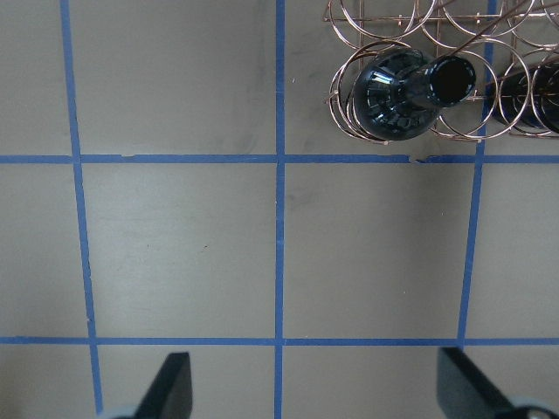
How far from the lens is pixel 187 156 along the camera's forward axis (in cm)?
48.3

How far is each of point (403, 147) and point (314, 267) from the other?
0.183m

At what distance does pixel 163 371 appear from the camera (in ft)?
0.420

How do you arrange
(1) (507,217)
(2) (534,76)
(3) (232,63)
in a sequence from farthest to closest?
(1) (507,217)
(3) (232,63)
(2) (534,76)

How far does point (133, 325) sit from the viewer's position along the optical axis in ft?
1.725

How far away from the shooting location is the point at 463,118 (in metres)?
0.472

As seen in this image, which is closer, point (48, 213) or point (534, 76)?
point (534, 76)

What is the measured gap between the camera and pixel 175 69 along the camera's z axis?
46.4 centimetres

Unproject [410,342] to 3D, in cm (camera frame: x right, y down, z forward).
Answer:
(16.5, 17.8, 52.9)

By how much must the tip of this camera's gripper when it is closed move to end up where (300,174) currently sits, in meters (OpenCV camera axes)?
(0.008, -0.100, 0.327)

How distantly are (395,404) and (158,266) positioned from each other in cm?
36.7

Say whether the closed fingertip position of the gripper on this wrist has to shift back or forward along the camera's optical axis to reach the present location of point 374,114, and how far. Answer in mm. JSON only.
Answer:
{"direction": "forward", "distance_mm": 153}

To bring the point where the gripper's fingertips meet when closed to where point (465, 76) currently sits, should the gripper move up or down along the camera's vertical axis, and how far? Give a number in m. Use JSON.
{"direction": "up", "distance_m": 0.132}

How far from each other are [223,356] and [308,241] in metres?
0.194

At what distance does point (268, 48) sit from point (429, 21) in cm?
18.3

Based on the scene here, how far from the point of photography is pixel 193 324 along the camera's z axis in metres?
0.525

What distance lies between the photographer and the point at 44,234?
1.649 feet

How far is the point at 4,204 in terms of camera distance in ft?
1.626

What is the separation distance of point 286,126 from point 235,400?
37.1cm

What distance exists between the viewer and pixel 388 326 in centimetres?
52.5

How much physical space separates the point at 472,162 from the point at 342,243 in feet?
0.600

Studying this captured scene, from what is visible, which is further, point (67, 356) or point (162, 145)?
point (67, 356)

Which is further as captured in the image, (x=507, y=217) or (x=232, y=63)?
(x=507, y=217)

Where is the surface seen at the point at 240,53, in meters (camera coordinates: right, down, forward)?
(-0.050, -0.175, 0.460)

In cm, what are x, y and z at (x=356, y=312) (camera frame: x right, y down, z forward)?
(9.3, 13.6, 52.1)

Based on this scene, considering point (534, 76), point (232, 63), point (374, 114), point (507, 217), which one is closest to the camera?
point (374, 114)

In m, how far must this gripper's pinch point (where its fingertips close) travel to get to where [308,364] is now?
0.405
